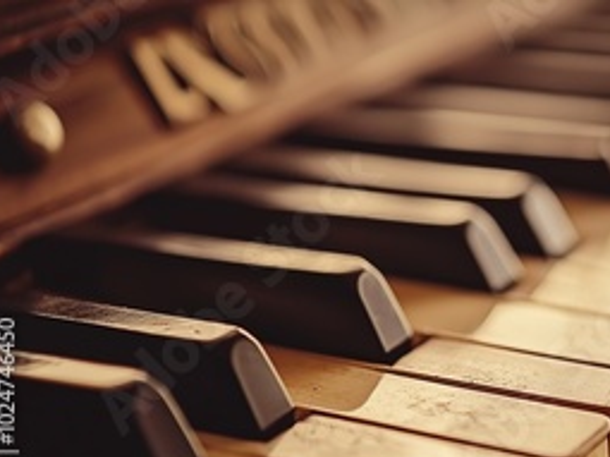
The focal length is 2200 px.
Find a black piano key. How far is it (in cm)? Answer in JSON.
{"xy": [233, 288], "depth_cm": 43.4}
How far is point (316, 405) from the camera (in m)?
0.404
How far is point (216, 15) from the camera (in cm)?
51.8
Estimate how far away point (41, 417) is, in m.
0.384
